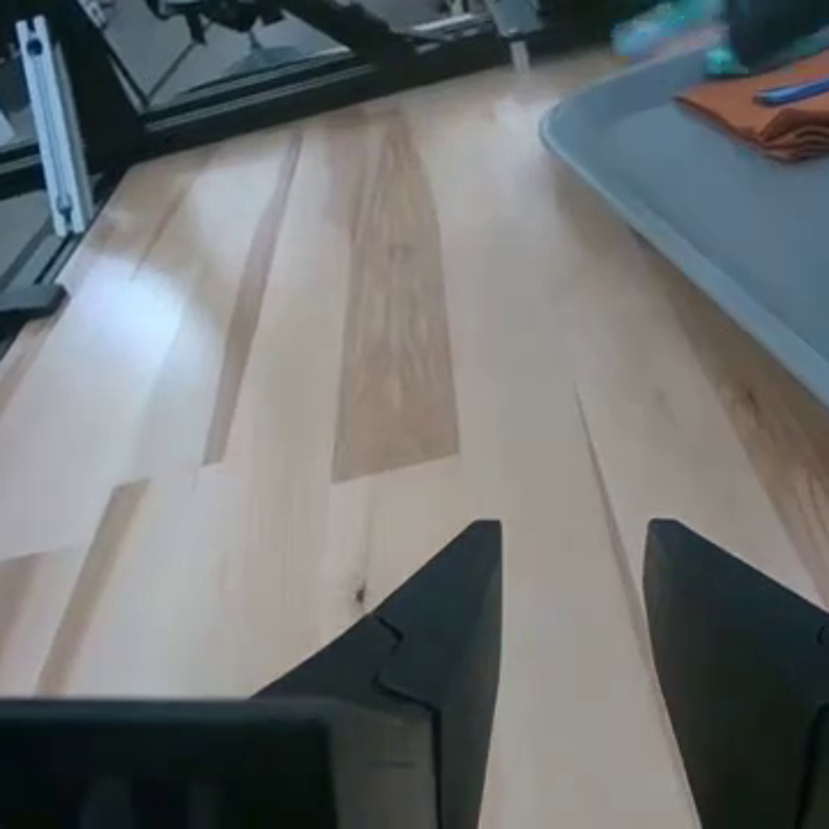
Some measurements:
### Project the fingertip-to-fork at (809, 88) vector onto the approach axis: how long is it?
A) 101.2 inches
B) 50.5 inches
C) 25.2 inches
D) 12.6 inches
D

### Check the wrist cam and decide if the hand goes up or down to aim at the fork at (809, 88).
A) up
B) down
A

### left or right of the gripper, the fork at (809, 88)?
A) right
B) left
A

